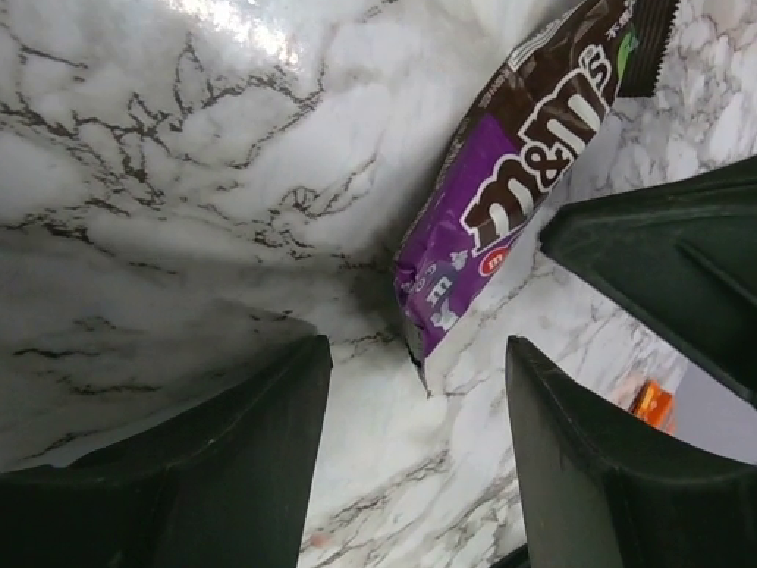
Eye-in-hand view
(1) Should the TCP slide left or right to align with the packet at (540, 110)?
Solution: Right.
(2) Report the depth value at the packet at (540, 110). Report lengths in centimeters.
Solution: Around 16.2 cm.
